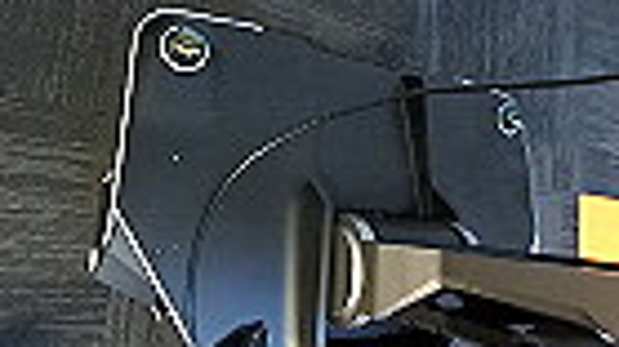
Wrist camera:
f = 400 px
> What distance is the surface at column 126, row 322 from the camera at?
66.5 cm
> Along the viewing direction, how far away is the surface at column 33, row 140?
62.7 cm
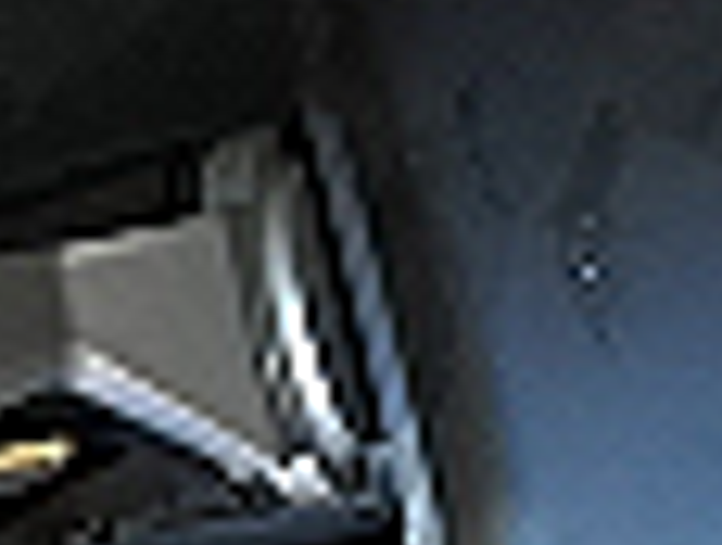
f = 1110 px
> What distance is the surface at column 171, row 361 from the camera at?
27.7 cm
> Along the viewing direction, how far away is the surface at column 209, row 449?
29.2 cm
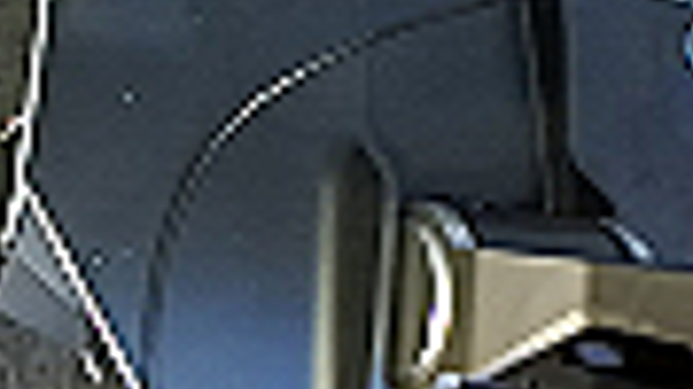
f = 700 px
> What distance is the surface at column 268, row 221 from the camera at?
46.3 cm
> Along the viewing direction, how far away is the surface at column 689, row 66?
67.0 cm
